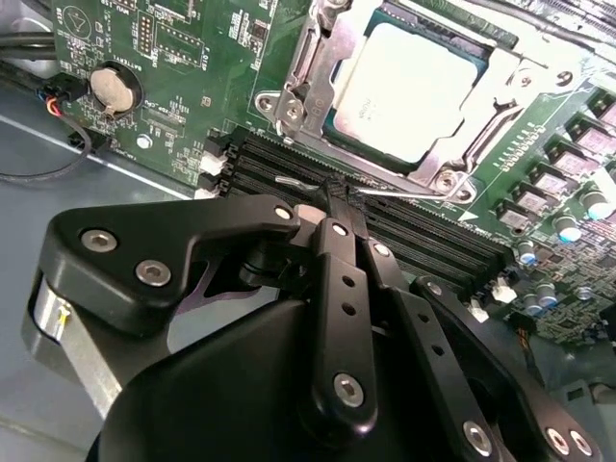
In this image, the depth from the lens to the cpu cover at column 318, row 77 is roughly 0.142 meters.
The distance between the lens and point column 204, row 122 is 0.174 meters.
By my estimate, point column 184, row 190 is 0.200 meters from the camera.
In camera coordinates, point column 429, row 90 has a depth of 0.134 meters.
